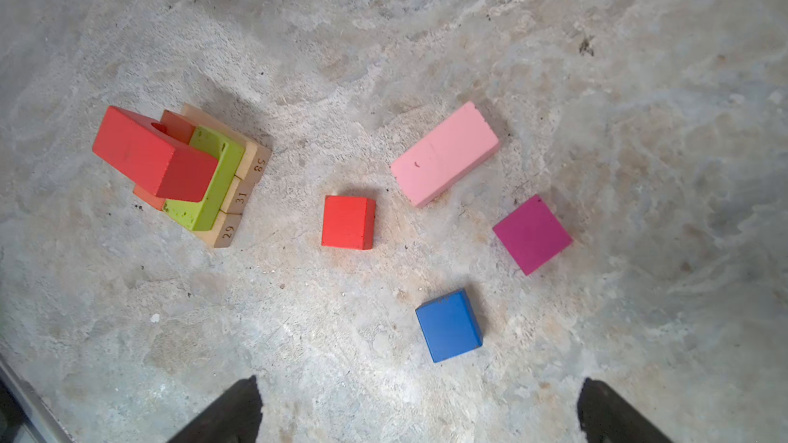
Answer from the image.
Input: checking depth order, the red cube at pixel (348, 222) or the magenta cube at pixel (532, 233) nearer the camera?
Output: The magenta cube, by the look of it.
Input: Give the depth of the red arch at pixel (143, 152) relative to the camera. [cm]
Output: Approximately 18.6 cm.
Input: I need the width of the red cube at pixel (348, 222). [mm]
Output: Best guess: 32 mm.
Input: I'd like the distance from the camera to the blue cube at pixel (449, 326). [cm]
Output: Estimated at 18.2 cm.
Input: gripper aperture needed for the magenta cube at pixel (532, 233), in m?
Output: It's about 0.029 m across.
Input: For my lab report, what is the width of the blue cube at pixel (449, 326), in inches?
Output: I'd say 1.2 in.
